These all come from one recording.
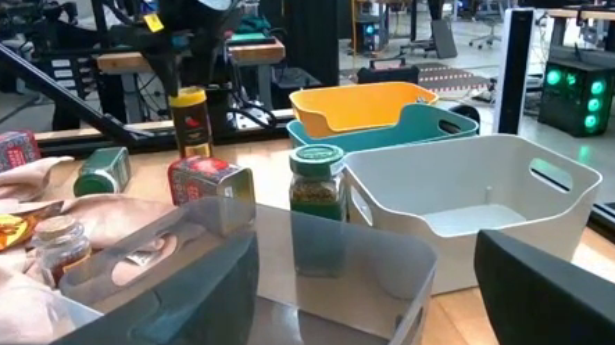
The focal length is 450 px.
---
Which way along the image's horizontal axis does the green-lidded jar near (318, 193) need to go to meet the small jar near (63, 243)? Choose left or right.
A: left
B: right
A
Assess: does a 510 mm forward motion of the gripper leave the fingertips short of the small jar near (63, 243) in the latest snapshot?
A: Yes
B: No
B
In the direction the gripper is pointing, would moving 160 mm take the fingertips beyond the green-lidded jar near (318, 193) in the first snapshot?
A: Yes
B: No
B
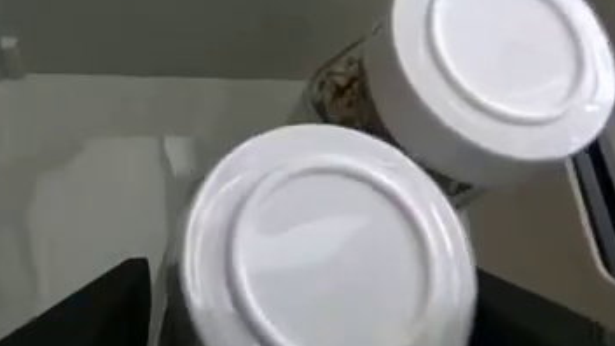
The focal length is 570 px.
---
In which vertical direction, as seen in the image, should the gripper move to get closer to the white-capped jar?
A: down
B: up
B
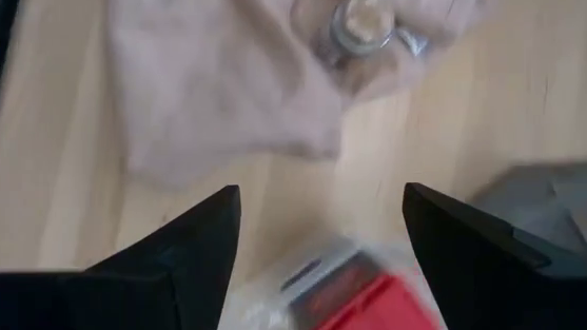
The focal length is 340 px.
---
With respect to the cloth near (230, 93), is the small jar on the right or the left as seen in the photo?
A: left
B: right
B
